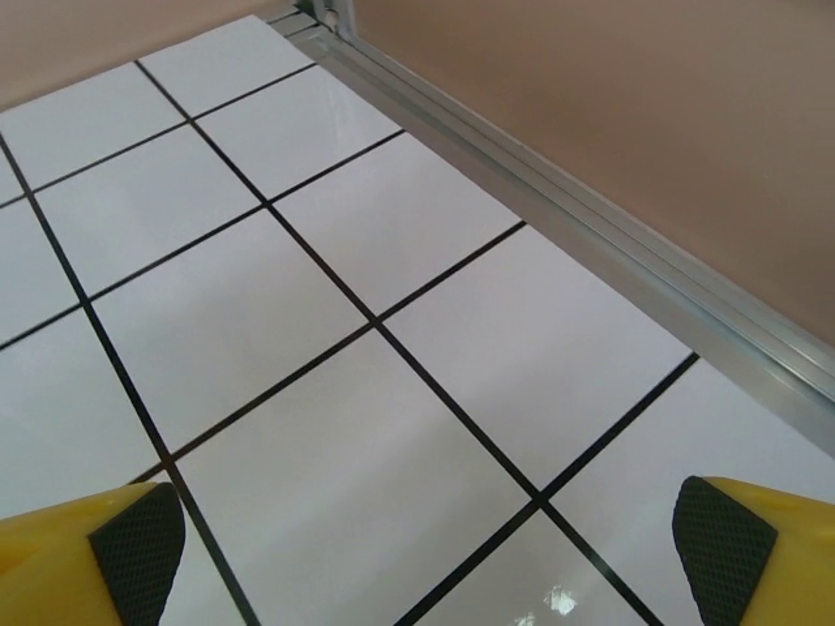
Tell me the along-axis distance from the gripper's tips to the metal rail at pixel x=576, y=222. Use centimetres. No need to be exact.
Approximately 19 centimetres
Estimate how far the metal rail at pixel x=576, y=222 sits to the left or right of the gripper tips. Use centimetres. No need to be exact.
Right: 8 centimetres
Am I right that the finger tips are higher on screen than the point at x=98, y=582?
Yes
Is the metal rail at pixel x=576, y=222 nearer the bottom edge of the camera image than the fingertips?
No
